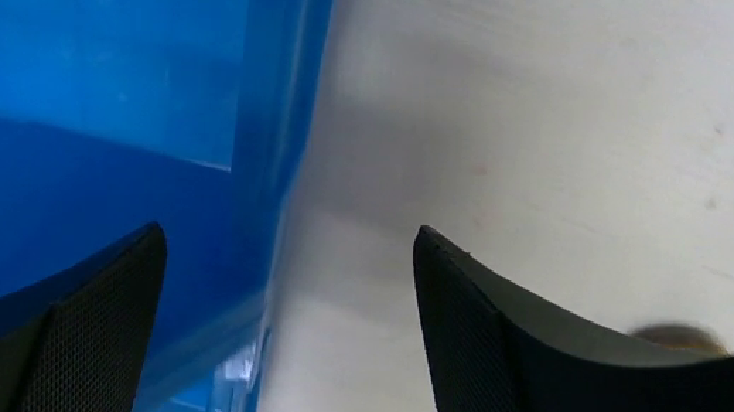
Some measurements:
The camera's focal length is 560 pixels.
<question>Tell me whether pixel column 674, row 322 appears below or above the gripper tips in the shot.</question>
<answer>below</answer>
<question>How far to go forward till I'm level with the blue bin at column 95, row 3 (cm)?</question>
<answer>approx. 8.0 cm</answer>
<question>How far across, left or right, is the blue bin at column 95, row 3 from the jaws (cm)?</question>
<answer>6.7 cm to the left</answer>
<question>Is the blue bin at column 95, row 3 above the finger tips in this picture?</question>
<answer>yes</answer>
